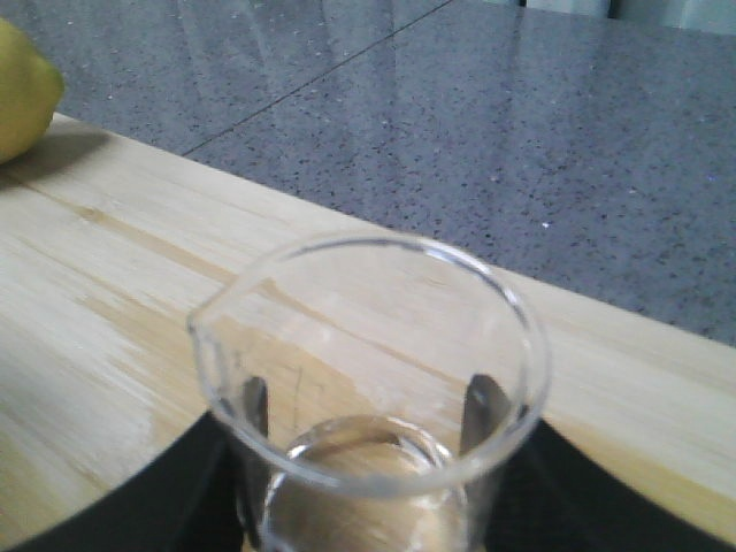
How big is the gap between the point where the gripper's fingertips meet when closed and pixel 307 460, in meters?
0.03

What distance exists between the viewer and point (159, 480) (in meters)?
0.08

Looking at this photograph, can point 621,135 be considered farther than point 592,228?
Yes

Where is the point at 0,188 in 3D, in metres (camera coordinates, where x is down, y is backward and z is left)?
(-0.031, -0.233, 0.152)

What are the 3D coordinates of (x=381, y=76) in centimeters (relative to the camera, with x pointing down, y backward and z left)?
(-11.7, -35.4, -0.6)

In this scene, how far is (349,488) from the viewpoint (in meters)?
0.09

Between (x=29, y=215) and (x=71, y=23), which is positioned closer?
(x=29, y=215)

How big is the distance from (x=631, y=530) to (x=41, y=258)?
0.20m

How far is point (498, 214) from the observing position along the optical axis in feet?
0.77

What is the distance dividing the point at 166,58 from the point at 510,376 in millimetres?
345

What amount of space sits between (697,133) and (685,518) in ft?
0.72

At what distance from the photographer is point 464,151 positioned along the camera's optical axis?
0.908ft

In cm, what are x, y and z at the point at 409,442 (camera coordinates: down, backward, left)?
(4.5, -14.3, -1.0)

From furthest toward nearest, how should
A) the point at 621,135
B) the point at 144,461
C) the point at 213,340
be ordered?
the point at 621,135 → the point at 213,340 → the point at 144,461

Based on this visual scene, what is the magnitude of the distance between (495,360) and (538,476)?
0.267ft

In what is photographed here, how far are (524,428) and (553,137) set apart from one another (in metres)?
0.22

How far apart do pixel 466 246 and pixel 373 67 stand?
0.19 metres

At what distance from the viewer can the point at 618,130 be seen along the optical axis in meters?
0.28

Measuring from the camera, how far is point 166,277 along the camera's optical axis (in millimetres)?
185

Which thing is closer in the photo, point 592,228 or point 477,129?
point 592,228

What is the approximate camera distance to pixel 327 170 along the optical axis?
0.879ft

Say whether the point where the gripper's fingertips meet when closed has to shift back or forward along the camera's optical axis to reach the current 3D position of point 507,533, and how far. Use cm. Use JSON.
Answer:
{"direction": "back", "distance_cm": 2.5}

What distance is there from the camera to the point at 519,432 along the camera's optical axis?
9.0cm

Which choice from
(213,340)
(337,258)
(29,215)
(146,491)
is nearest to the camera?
(146,491)

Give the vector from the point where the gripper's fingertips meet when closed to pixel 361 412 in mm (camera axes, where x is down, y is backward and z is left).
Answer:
(8, -35, 4)

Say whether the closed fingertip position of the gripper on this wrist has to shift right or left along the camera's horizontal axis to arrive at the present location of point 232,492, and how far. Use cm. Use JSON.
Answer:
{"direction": "left", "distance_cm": 2.3}

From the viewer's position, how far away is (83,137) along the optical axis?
264 mm
